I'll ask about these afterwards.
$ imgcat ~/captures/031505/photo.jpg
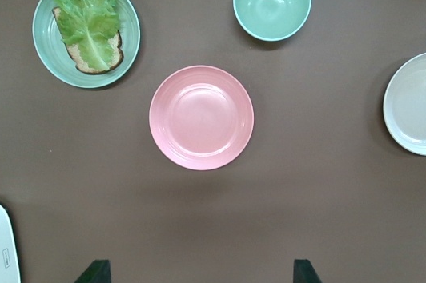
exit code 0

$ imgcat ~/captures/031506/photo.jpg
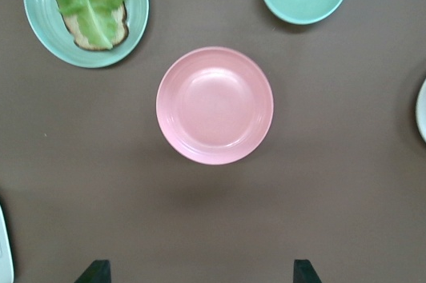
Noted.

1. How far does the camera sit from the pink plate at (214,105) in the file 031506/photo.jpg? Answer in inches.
21.5 inches
